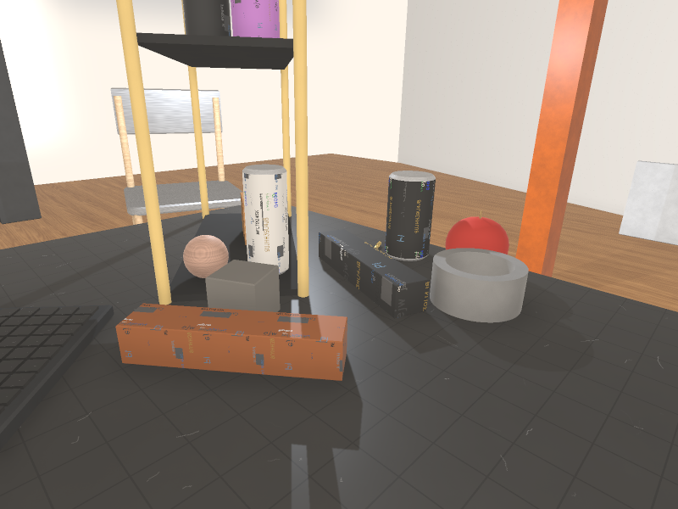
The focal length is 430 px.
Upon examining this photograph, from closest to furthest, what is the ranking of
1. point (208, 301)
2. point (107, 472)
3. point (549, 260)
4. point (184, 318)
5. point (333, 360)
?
point (107, 472) < point (333, 360) < point (184, 318) < point (208, 301) < point (549, 260)

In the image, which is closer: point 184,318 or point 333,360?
point 333,360

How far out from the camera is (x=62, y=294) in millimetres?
500

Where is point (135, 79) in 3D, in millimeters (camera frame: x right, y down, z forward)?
(-191, -164, 400)

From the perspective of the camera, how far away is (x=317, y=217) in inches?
33.09

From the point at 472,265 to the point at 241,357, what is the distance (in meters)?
0.309

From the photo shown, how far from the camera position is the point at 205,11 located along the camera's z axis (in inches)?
21.76

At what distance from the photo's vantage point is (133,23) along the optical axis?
1.272 ft

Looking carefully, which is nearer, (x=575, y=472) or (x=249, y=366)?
(x=575, y=472)

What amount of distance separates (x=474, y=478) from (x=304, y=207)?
0.304m

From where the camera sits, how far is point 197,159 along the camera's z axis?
0.779 m

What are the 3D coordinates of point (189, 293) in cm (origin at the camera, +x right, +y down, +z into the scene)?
(-17.2, 4.5, 49.0)

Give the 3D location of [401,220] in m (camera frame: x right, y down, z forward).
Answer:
(0.088, -0.048, 0.602)

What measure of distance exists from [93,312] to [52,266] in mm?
213

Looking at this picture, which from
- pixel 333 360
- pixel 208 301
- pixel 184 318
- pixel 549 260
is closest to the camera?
pixel 333 360

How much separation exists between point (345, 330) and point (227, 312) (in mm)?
109

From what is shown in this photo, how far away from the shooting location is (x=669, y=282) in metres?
2.111

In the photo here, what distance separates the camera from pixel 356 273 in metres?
0.526

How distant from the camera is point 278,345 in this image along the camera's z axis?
351 mm

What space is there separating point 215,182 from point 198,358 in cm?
166.6

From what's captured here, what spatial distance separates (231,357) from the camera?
0.360 metres

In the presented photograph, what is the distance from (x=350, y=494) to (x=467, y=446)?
9.0cm

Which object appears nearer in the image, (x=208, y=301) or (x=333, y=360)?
(x=333, y=360)
